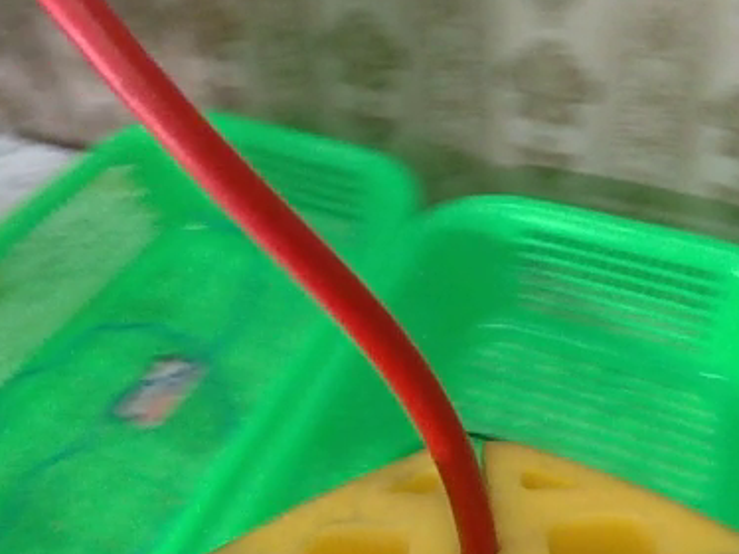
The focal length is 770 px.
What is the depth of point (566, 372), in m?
0.530
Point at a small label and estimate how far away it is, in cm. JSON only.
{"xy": [170, 380], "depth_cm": 53.4}
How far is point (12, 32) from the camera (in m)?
0.703
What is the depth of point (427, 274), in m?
0.508
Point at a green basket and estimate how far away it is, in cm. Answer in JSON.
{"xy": [52, 424], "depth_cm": 51.3}
